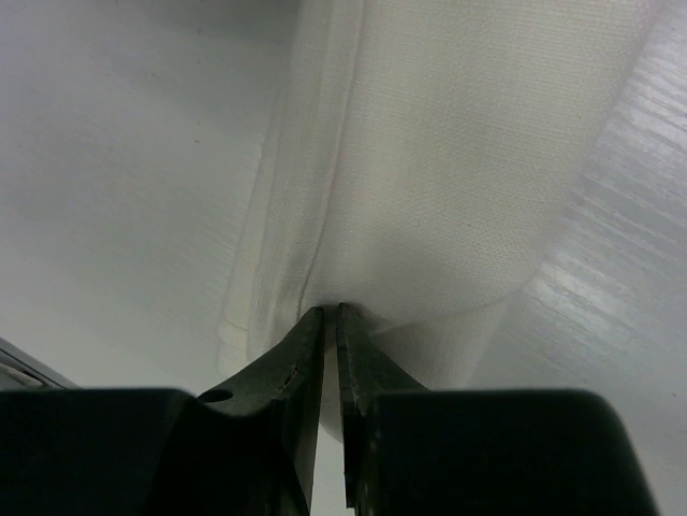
In camera coordinates, pixel (287, 142) has a depth of 5.3 inches.
In camera coordinates, pixel (432, 85) has a depth of 4.7 inches.
In camera coordinates, pixel (268, 331) has a depth of 6.4 inches.
In camera coordinates, pixel (175, 398) has a depth of 1.3 inches.
